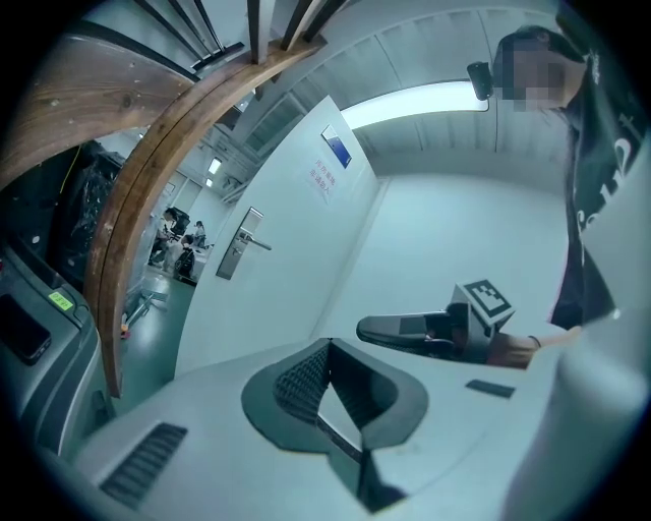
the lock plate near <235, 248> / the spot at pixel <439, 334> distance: 29.2 inches.
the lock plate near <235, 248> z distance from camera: 24.8 inches.
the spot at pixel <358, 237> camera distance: 49.8 inches.
